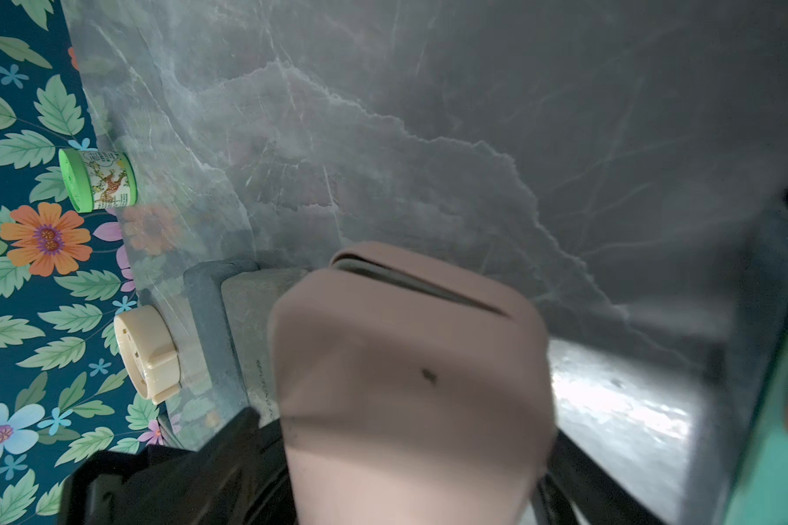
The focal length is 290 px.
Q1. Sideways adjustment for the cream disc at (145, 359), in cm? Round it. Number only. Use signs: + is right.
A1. -31

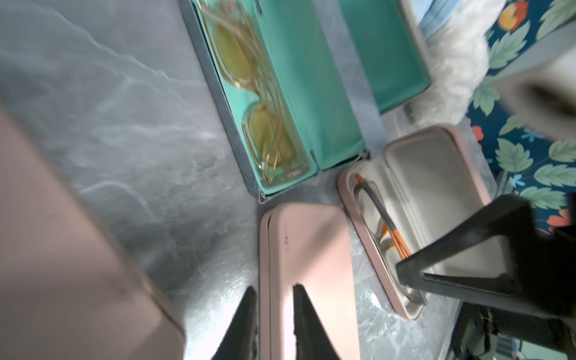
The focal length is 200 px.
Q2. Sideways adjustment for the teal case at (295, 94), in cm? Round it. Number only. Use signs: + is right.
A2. +1

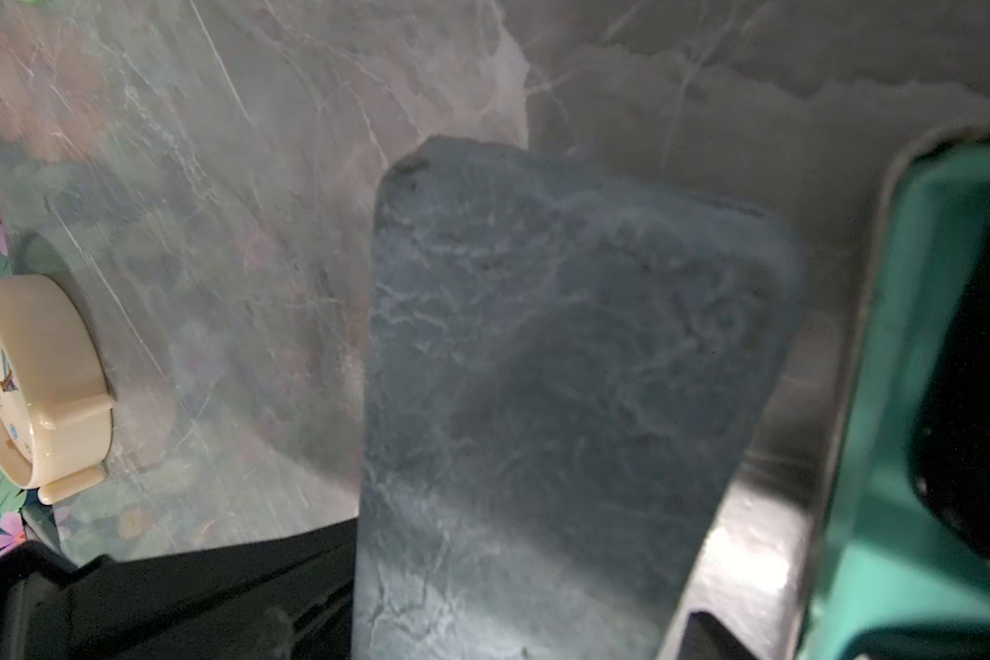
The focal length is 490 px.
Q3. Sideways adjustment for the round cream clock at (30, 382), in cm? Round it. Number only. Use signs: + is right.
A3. -24

